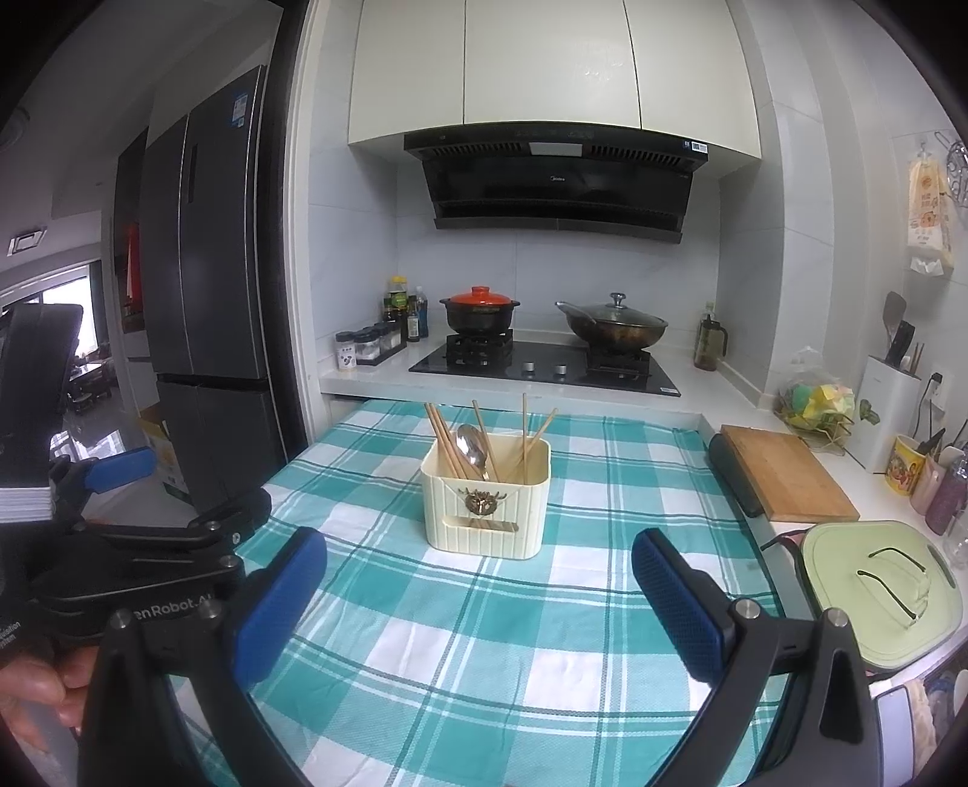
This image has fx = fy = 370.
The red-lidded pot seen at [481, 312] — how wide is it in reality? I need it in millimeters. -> 209 mm
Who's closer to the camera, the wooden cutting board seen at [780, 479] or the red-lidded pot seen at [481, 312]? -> the wooden cutting board
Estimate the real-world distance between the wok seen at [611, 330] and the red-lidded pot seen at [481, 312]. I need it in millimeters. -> 386 mm
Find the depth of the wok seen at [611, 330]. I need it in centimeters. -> 95.6 cm
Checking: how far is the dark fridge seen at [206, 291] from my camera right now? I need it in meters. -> 0.948 m
